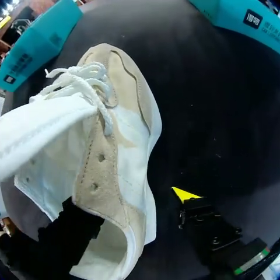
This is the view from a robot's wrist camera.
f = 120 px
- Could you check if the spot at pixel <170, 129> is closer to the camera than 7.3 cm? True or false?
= False.
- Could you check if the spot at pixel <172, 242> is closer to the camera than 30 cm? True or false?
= True.
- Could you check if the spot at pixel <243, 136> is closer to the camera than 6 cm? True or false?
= False.
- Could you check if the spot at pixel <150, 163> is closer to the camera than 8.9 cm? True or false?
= False.
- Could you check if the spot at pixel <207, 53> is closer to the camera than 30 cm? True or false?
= True.
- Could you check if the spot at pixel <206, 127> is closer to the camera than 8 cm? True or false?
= False.
